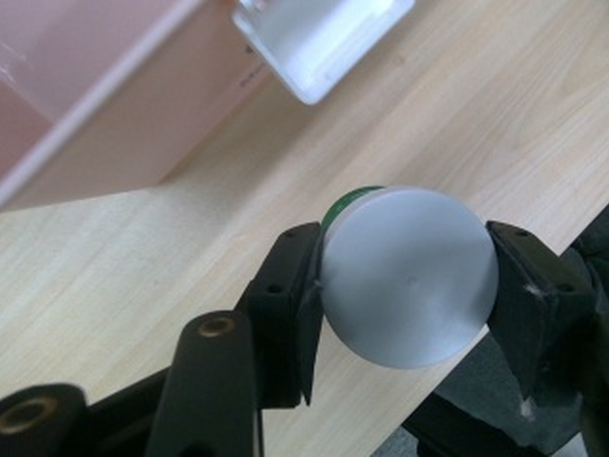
1. Which vertical direction in the frame gets the white round lid over to the pink box @ column 103, row 80?
(a) down (b) up
b
2. Pretend the robot grabs the pink box @ column 103, row 80 and brings it to the white round lid. Does the gripper carry it left or right in the frame?
(a) left (b) right
b
3. So the gripper opens to 60 mm. Is the white round lid too wide for it?
(a) No (b) Yes
a
